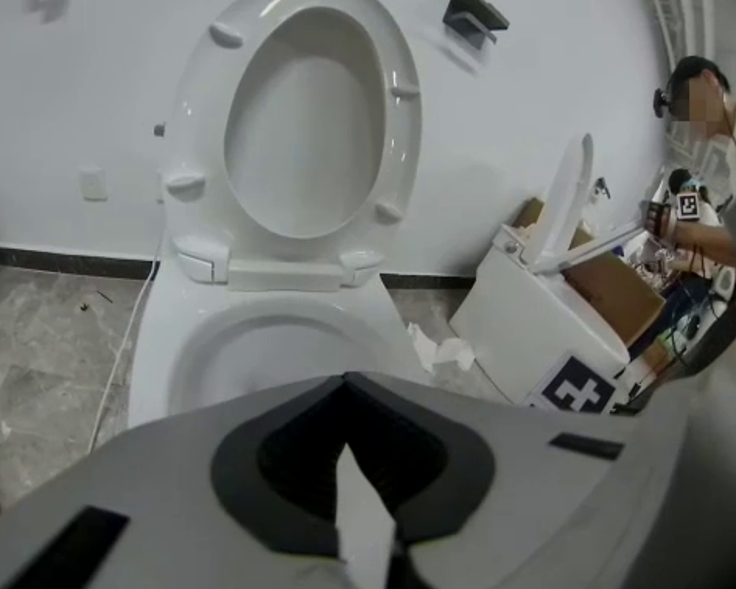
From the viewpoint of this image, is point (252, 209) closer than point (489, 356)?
Yes

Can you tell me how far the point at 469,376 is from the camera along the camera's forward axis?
0.90 m

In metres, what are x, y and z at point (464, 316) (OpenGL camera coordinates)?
(0.417, -0.099, -1.006)

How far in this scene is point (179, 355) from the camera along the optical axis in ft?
0.68

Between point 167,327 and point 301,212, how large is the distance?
24.0 cm

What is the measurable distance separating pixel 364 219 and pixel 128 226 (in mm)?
728

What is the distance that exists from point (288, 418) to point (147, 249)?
0.85m

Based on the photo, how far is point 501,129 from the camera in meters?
0.71

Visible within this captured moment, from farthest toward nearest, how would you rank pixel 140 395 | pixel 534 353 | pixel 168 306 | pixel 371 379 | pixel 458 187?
pixel 458 187, pixel 534 353, pixel 168 306, pixel 140 395, pixel 371 379

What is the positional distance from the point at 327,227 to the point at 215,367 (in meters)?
0.29

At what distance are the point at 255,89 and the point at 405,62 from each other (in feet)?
0.71

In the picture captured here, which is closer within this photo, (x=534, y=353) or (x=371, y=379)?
(x=371, y=379)

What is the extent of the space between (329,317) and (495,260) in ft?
2.46

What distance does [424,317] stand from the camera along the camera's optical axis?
3.499 feet

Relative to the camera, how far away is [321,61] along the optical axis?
22.6cm

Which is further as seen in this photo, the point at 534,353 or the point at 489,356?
the point at 489,356

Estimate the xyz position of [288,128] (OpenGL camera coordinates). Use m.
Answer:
(-0.106, 0.232, -0.264)

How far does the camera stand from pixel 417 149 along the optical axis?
0.32 meters

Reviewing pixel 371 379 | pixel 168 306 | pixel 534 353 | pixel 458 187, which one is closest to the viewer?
pixel 371 379

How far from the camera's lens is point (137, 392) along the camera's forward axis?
0.515 ft

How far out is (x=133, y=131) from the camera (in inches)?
12.40

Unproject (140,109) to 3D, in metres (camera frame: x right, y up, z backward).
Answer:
(-0.529, 0.429, -0.291)

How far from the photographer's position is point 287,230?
0.31 metres
